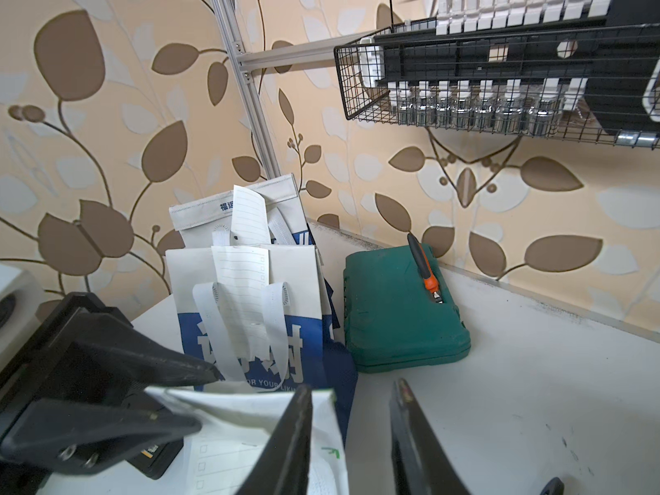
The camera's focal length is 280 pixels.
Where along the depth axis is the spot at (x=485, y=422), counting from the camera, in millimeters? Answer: 369 millimeters
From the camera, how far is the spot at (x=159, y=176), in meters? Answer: 0.693 meters
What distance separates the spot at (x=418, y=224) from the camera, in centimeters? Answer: 62.5 centimeters
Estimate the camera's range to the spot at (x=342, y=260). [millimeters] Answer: 700 millimeters
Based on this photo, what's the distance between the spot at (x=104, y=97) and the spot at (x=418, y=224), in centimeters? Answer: 70.2 centimeters
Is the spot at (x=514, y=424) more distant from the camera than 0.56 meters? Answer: No
